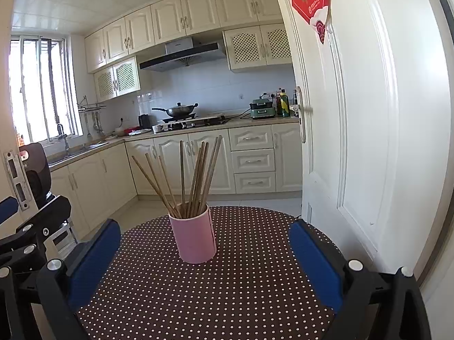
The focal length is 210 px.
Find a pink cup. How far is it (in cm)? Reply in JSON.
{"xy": [194, 234], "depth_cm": 37.5}
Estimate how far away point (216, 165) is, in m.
2.07
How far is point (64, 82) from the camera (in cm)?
209.3
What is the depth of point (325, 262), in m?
0.07
